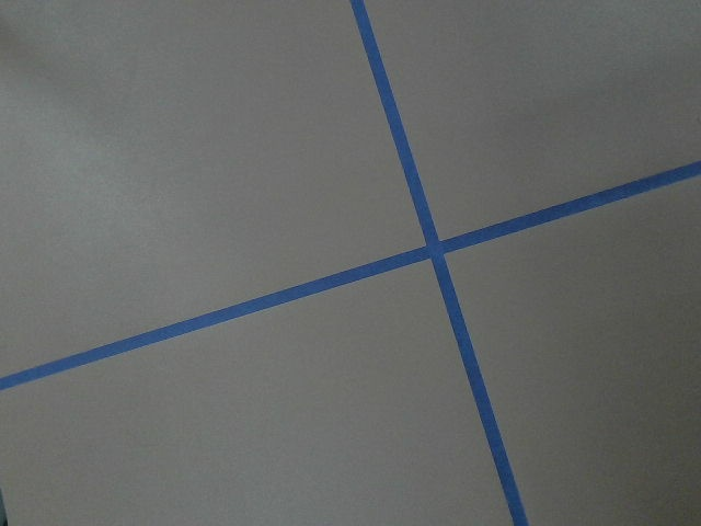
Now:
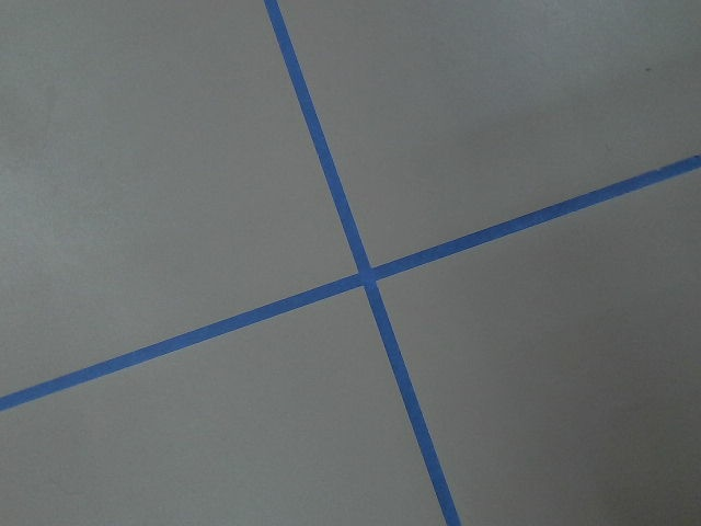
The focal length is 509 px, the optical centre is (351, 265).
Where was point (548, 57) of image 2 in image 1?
[636, 24]
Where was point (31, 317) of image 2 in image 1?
[111, 277]
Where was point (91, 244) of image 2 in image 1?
[167, 210]
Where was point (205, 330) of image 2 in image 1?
[273, 296]
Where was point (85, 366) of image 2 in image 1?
[160, 326]
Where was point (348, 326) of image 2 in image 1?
[415, 298]
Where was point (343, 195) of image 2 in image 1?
[413, 167]
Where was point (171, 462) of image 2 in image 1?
[238, 422]
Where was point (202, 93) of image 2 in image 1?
[276, 63]
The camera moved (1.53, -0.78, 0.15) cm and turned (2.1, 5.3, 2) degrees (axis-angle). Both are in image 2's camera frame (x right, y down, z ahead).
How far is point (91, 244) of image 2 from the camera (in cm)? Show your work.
In image 1: (167, 210)
Lens distortion: small
Corrected for the turn = (167, 210) rotated by (-2.1, -5.3, -2) degrees = (111, 235)
Shift in x = 111 - 91 = 20 px
Pixels from centre = 111 - 351 = -240 px
Depth = (focal length × move right - pixels from centre × move ahead) / shift = (509 × 1.53 - (-240) × 0.15) / 20 = (778.77 - (-36)) / 20 = 814.77 / 20 = 40.7 cm
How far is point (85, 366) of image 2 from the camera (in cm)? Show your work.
In image 1: (160, 326)
Lens distortion: small
Corrected for the turn = (160, 326) rotated by (-2.1, -5.3, -2) degrees = (106, 356)
Shift in x = 106 - 85 = 21 px
Pixels from centre = 106 - 351 = -245 px
Depth = (focal length × move right - pixels from centre × move ahead) / shift = (509 × 1.53 - (-245) × 0.15) / 21 = (778.77 - (-36.75)) / 21 = 815.52 / 21 = 38.8 cm
